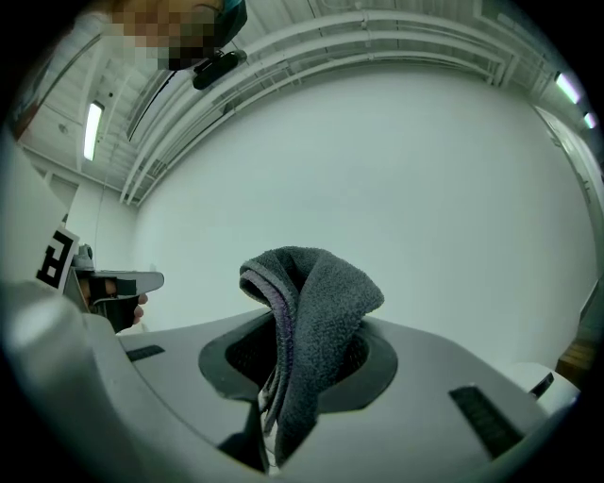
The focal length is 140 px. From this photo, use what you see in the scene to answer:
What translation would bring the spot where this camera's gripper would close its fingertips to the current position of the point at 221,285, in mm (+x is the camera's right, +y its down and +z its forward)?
(-412, 198, 550)

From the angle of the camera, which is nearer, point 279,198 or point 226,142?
point 279,198

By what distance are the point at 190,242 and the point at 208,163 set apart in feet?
2.30

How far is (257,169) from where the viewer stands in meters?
0.77

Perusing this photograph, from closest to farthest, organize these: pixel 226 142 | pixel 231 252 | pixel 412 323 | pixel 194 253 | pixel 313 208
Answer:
pixel 412 323, pixel 313 208, pixel 231 252, pixel 194 253, pixel 226 142

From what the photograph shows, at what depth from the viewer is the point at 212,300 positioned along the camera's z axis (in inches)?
25.72

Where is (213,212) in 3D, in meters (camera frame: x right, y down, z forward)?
(-0.569, -0.155, 0.822)

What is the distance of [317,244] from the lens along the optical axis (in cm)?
53.2

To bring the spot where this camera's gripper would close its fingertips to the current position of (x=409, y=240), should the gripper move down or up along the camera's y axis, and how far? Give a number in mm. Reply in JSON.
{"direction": "up", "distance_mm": 42}

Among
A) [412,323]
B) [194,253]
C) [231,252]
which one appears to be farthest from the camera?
[194,253]

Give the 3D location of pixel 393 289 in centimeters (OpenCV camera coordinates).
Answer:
(29.2, 16.9, 40.0)

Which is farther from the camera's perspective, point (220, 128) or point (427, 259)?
point (220, 128)

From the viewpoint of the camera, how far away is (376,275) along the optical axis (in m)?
0.43

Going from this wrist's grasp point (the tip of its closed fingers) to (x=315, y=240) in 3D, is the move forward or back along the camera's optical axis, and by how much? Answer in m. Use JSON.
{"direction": "forward", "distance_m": 0.433}

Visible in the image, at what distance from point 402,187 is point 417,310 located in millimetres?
437

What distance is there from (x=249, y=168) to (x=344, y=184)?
58.9 centimetres

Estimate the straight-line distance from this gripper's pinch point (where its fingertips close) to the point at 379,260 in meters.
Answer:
0.42

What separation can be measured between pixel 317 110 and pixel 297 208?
0.69 meters

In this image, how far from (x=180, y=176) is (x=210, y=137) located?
1.788 feet

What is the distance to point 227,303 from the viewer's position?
0.61m

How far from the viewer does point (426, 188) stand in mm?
422

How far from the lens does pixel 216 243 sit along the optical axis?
29.22 inches

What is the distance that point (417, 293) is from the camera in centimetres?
36.5

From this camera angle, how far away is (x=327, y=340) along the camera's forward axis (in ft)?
0.20

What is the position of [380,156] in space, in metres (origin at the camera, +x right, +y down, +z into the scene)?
(0.333, -0.344, 0.515)

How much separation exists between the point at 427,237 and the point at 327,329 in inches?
20.71

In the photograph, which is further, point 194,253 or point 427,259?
point 194,253
